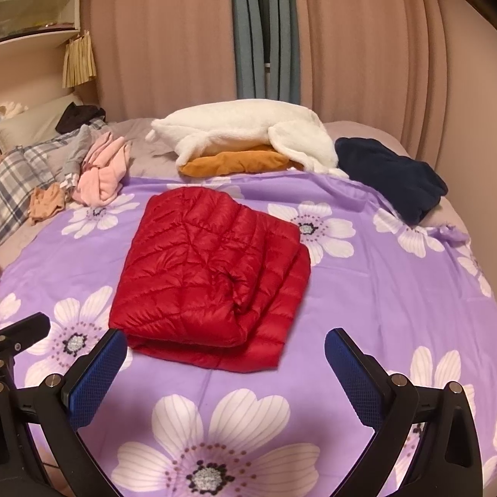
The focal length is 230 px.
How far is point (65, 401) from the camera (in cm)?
5.4
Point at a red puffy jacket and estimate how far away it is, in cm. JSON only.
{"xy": [214, 276], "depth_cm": 26.0}
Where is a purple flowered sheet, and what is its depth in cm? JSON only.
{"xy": [172, 428], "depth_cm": 22.2}
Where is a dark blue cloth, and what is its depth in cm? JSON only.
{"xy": [410, 183], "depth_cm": 42.7}
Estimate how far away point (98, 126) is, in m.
1.02
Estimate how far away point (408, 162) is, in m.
0.45
